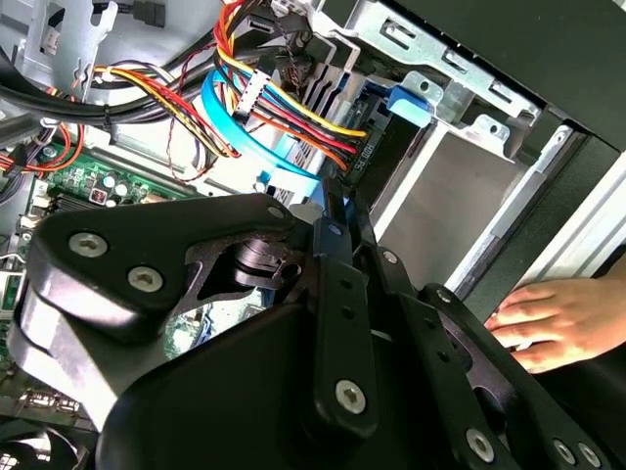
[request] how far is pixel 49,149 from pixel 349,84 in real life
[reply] 22.0 cm
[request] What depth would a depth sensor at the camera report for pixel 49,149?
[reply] 26.5 cm
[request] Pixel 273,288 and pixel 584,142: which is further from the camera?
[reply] pixel 584,142
